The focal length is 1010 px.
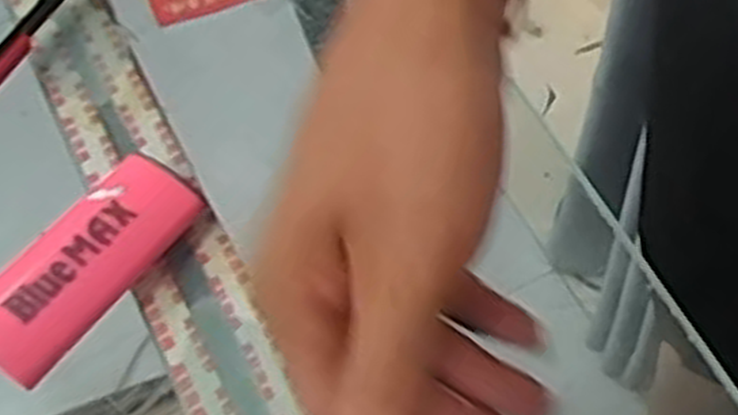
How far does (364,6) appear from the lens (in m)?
0.28

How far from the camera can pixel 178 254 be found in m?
0.38

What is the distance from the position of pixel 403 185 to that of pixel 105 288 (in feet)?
0.51

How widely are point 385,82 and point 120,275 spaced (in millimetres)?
152

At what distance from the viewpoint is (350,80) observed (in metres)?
0.27

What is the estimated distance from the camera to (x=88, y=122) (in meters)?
0.42

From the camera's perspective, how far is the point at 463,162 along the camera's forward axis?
0.25 metres

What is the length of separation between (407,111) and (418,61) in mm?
14

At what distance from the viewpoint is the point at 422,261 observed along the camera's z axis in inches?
9.77

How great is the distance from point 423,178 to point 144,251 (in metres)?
0.15

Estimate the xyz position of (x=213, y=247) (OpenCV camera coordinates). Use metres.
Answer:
(-0.057, 0.015, 0.386)

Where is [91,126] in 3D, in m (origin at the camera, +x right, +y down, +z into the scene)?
(-0.109, -0.032, 0.417)

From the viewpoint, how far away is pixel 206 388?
0.36 m

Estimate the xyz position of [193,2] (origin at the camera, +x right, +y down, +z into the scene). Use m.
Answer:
(-0.074, -0.088, 0.447)

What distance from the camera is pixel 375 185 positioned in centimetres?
24.8

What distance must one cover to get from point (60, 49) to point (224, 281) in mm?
133

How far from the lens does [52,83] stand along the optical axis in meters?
0.43
